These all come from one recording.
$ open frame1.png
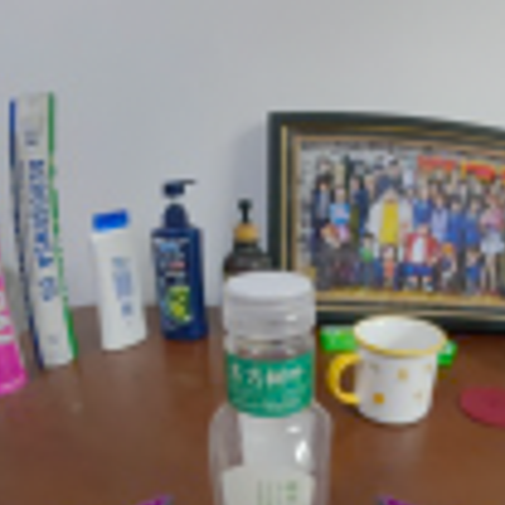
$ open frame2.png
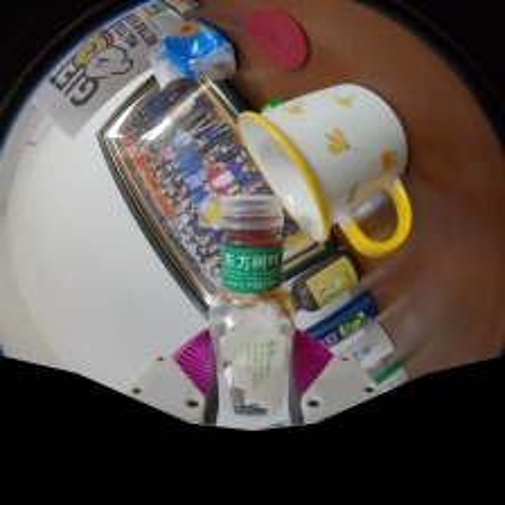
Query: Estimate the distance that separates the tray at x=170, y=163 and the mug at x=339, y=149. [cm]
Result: about 38.3 centimeters
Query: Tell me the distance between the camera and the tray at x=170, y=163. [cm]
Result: about 36.1 centimeters
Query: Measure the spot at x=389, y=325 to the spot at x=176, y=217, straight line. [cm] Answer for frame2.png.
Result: about 49.1 centimeters
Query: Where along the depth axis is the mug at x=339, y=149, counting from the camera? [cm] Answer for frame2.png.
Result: about 7.8 centimeters
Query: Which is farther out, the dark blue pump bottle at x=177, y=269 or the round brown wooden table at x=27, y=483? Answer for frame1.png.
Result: the dark blue pump bottle
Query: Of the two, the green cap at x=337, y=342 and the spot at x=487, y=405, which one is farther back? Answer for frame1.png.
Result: the green cap at x=337, y=342
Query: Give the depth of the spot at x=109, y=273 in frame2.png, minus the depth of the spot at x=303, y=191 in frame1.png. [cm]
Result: -17.9 centimeters
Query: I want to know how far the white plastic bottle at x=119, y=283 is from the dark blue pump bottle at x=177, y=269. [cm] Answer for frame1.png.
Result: about 8.7 centimeters
